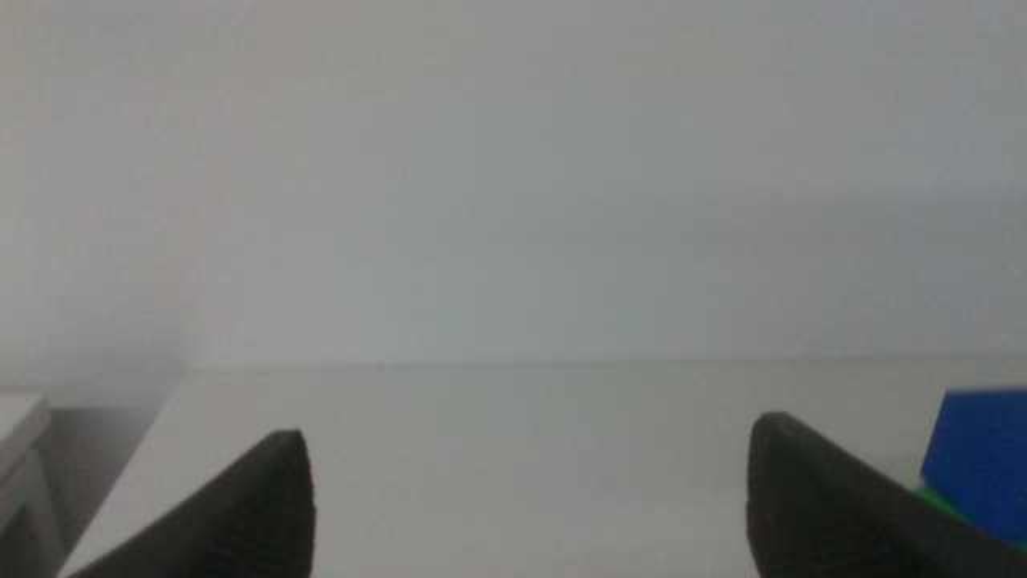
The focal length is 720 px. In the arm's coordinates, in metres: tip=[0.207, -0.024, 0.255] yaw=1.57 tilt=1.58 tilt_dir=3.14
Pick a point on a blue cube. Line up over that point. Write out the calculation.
Blue cube: pixel (979, 480)
Where the gripper would land: below the picture
Offset right in the picture ~ 0.195 m
Offset up in the picture ~ 0.153 m
Picture right, in the arm's axes = (cos(yaw), sin(yaw)) = (cos(1.57), sin(1.57)) = (0.001, 1.000)
Picture up, in the arm's axes = (-sin(yaw), cos(yaw)) = (-1.000, 0.001)
Move = offset right * picture right + offset up * picture up = 0.195 * (0.001, 1.000) + 0.153 * (-1.000, 0.001) = (-0.153, 0.195) m
Target = tip + move = (0.207, -0.024) + (-0.153, 0.195) = (0.054, 0.171) m
Length of the move = sqrt((-0.153)**2 + 0.195**2) = 0.248 m
Already lined up (within 0.02 m)? 0.248 >= 0.02, so no
